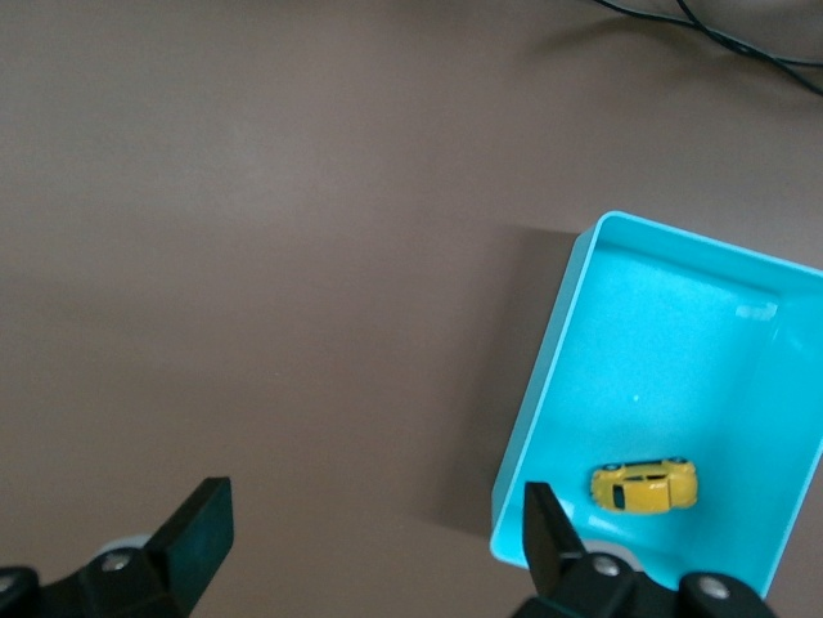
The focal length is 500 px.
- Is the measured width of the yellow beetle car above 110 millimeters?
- no
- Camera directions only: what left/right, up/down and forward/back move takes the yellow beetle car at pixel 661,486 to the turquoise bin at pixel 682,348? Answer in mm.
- right by 35 millimeters; up by 134 millimeters; forward by 28 millimeters
